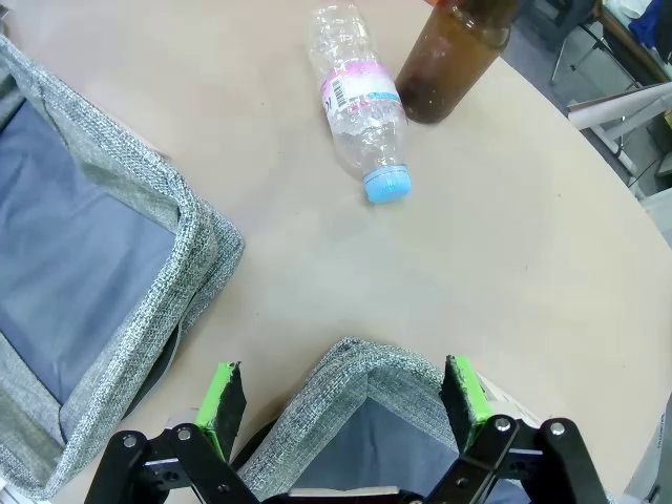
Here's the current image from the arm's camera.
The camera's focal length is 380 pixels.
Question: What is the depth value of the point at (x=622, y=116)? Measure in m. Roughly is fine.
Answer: Around 1.28 m.

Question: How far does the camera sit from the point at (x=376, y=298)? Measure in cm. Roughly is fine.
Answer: Estimated at 27 cm.

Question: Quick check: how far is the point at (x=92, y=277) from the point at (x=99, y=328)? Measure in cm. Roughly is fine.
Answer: Approximately 4 cm.

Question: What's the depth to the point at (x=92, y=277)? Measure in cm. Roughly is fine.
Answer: Looks like 24 cm.

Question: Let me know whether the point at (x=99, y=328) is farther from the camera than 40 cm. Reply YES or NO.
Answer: NO.

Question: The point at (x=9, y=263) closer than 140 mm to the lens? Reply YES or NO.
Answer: NO.

